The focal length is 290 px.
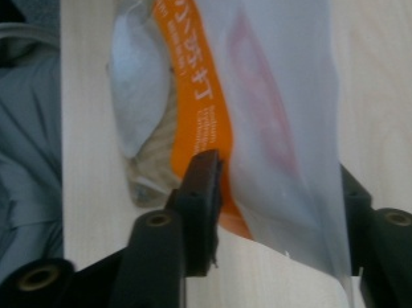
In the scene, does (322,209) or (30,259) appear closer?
(322,209)

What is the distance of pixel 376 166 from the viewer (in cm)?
21.1

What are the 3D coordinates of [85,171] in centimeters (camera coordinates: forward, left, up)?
(23.2, 9.2, -1.3)

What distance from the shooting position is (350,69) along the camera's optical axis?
22.7cm

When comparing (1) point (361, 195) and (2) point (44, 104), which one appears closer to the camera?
(1) point (361, 195)

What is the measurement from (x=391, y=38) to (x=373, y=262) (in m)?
0.239

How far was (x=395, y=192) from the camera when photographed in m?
0.206

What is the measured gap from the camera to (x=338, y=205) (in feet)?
0.232

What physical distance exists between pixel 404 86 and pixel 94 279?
25.7 centimetres

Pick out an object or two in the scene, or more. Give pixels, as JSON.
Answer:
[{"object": "orange band", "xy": [200, 107]}]

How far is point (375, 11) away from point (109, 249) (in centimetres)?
29.2

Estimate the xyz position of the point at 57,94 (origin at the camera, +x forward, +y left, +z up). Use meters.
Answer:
(0.292, 0.142, 0.058)

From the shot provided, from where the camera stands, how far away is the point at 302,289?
201 mm

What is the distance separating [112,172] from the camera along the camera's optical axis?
0.230 meters

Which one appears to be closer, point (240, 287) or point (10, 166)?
point (240, 287)

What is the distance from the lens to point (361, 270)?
0.221ft

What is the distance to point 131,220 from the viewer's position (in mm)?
222
